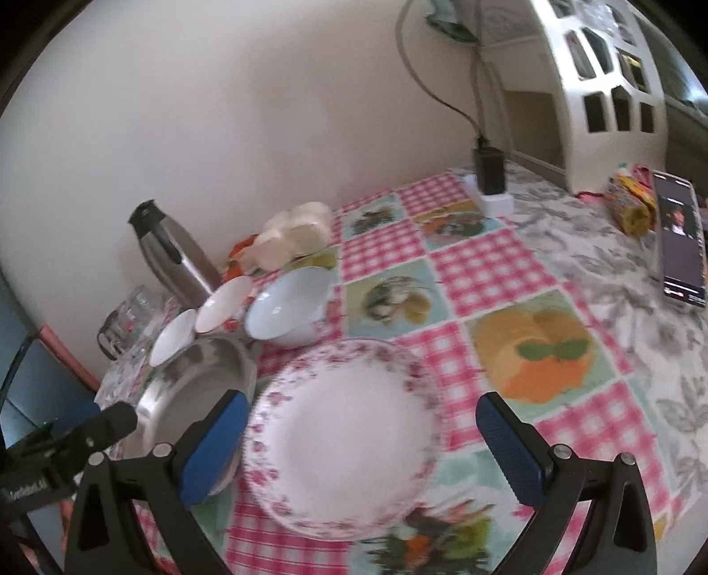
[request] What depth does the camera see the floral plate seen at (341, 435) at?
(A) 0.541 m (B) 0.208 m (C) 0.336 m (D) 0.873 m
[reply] B
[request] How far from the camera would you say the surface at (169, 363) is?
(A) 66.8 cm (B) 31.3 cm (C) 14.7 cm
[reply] B
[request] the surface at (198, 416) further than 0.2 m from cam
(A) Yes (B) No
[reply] A
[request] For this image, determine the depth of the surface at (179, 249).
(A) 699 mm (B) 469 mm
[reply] B
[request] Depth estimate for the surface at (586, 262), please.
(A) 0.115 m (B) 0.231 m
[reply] B
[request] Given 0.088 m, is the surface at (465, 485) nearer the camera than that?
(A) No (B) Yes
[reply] A
